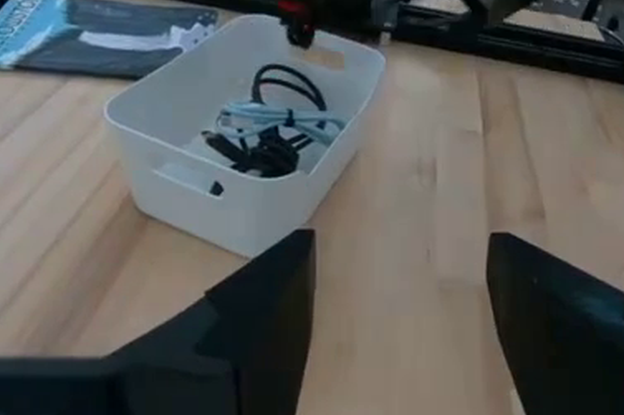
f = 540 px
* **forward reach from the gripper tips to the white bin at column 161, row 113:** 287 millimeters.
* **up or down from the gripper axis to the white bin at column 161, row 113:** Down.
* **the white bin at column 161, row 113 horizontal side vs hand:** Left.
